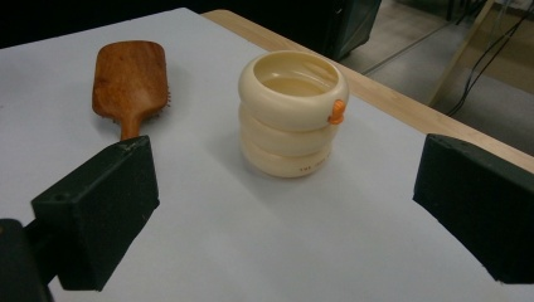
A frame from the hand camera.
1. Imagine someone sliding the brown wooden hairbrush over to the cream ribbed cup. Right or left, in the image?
right
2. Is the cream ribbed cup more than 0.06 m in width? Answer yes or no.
Yes.
